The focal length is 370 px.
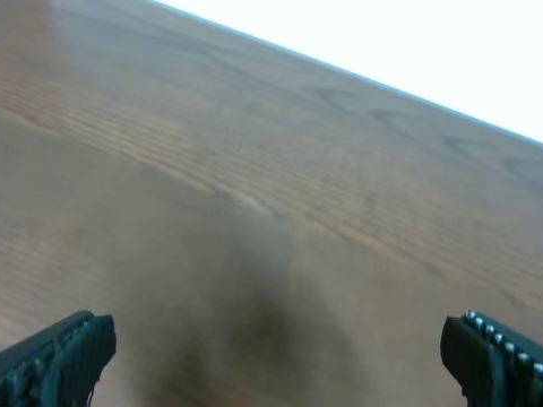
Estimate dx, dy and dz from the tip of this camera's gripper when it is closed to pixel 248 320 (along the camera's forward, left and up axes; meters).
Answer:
(0.189, 0.019, -0.057)

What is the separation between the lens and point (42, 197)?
1.038ft

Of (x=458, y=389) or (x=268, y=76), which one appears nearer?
(x=458, y=389)

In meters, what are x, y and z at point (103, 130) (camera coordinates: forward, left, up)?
(0.384, 0.174, 0.076)

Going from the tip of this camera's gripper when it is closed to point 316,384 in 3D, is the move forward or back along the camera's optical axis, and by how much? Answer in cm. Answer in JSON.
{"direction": "forward", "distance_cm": 16.8}

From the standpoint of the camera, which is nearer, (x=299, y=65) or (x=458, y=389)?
(x=458, y=389)

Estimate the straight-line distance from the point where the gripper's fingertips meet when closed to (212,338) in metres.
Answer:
0.192

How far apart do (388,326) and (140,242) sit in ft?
0.720

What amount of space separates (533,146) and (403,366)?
0.477m

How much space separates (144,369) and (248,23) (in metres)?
0.532

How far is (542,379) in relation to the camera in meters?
0.066

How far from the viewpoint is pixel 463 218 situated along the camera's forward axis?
417 millimetres

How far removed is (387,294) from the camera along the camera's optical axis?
328 mm

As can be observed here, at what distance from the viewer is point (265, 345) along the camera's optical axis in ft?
0.902

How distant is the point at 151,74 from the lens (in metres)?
0.467

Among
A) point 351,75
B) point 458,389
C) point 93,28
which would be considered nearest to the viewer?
point 458,389

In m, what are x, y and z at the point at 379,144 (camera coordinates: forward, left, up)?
(0.477, -0.141, 0.078)

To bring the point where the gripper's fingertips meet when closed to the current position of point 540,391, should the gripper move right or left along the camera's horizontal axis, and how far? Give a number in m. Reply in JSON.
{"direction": "right", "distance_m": 0.049}

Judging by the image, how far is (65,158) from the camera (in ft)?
1.142

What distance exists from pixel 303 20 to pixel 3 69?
0.403m

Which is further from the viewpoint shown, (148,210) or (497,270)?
(497,270)

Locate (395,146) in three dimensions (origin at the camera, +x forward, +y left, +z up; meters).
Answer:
(0.483, -0.164, 0.076)

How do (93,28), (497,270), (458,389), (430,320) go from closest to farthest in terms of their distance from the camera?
(458,389), (430,320), (497,270), (93,28)

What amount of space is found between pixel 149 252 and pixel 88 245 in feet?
0.155

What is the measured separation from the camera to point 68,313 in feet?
0.851

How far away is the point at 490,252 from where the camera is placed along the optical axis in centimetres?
39.1

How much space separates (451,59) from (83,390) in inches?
24.19
